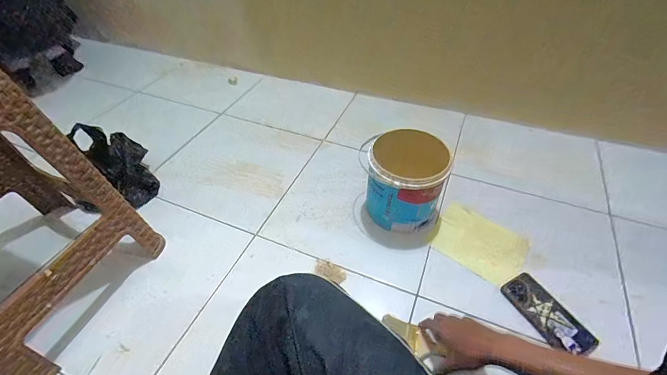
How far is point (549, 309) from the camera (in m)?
0.655
